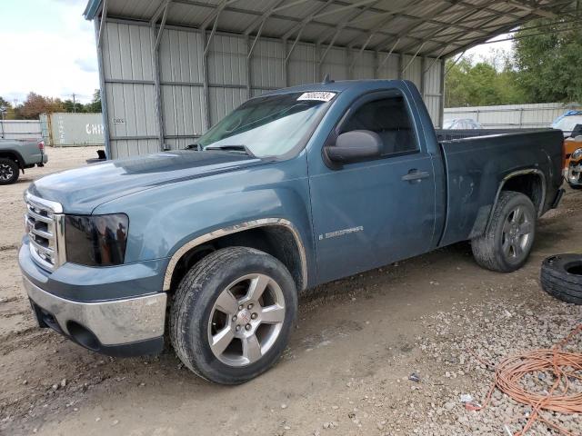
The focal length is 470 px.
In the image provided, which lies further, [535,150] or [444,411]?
[535,150]

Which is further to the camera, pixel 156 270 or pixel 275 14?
pixel 275 14

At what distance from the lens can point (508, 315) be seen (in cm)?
397

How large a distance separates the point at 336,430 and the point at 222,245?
54.3 inches

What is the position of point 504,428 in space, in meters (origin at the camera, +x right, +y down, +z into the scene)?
(1.16, 1.14, 2.55)

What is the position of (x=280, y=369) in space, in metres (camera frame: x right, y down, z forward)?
(-0.07, 1.04, 3.23)

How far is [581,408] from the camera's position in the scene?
8.72 ft

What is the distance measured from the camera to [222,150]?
12.4ft

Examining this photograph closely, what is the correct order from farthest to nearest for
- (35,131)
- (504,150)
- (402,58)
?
(35,131)
(402,58)
(504,150)

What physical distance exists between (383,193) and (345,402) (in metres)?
1.57

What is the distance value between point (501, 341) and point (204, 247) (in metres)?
2.29

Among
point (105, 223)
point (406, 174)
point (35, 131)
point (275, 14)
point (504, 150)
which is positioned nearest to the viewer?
point (105, 223)

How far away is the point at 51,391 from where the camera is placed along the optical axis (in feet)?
9.99

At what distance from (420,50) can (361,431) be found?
18397 millimetres

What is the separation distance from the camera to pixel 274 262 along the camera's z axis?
303 centimetres

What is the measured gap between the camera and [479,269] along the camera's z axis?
5227 mm

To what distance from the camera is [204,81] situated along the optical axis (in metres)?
13.4

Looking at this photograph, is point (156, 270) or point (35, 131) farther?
point (35, 131)

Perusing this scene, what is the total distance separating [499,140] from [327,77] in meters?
1.91

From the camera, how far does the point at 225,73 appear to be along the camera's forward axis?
13859 millimetres

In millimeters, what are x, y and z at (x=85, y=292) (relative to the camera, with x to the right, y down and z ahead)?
(-1099, 395, 2506)

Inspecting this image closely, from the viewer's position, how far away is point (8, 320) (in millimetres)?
4188

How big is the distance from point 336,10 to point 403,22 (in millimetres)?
3822
